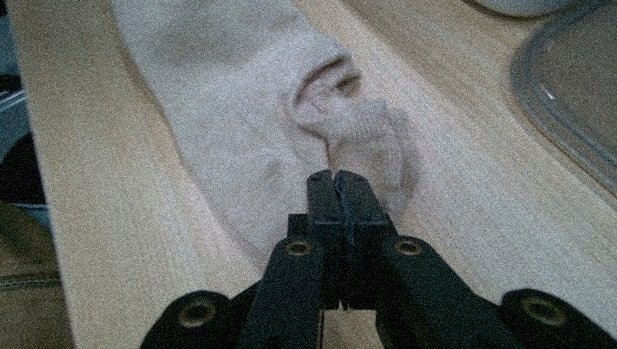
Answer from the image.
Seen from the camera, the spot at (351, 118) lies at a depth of 4.7 inches.
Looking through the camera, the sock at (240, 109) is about 5.6 inches away.
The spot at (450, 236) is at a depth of 4.5 inches.
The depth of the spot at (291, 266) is 2.2 inches.
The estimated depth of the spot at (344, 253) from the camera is 2.7 inches.
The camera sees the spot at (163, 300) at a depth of 4.8 inches.
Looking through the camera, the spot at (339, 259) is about 2.7 inches away.
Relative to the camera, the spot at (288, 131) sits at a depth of 5.1 inches.
